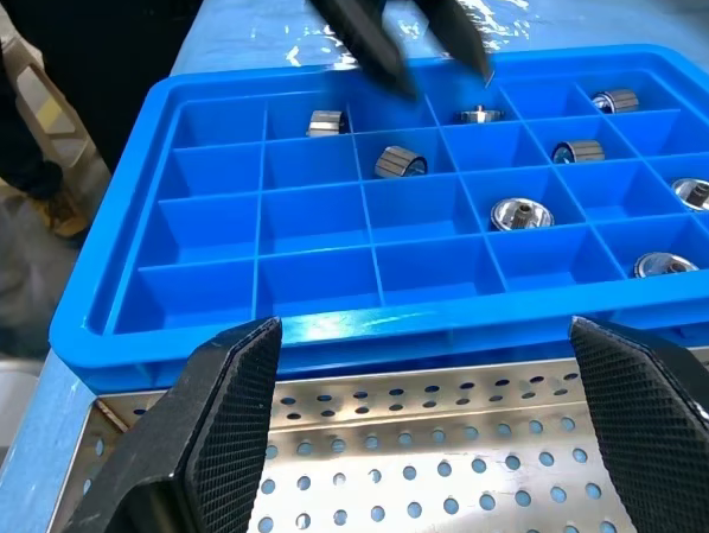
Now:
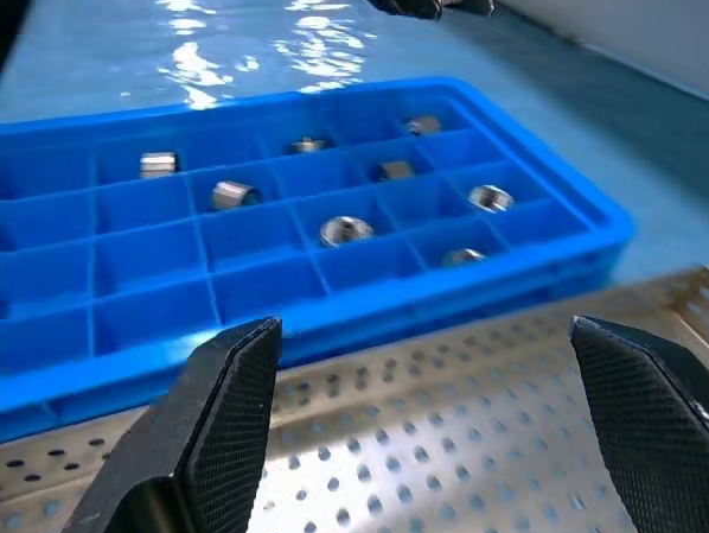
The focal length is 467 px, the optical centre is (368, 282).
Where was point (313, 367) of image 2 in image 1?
[481, 365]
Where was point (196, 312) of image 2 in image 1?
[357, 284]
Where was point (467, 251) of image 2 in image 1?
[672, 257]
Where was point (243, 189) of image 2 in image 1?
[409, 156]
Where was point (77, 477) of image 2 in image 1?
hidden
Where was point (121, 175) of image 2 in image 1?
[291, 131]
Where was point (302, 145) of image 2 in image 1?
[475, 114]
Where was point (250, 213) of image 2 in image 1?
[416, 183]
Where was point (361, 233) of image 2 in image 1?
[538, 219]
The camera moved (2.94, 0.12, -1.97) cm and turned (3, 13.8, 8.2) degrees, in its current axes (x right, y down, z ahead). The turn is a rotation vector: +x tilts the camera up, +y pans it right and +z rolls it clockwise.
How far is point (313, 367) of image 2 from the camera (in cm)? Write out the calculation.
Match in image 1: (481, 365)
Lens distortion: small
Corrected for the turn = (481, 365) rotated by (-3, -13.8, -8.2) degrees = (379, 379)
Shift in x = 379 − 313 = 66 px
Pixels from centre = 379 − 368 = 11 px
Depth = (focal length × move right − pixels from centre × move ahead) ÷ shift = (467 × 2.94 − 11 × (-1.97)) ÷ 66 = (1372.98 − (-21.67)) ÷ 66 = 1394.65 ÷ 66 = 21.1 cm
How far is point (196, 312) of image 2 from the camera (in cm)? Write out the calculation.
Match in image 1: (357, 284)
Lens distortion: small
Corrected for the turn = (357, 284) rotated by (-3, -13.8, -8.2) degrees = (244, 319)
Shift in x = 244 − 196 = 48 px
Pixels from centre = 244 − 368 = -124 px
Depth = (focal length × move right − pixels from centre × move ahead) ÷ shift = (467 × 2.94 − (-124) × (-1.97)) ÷ 48 = (1372.98 − 244.28) ÷ 48 = 1128.7 ÷ 48 = 23.5 cm
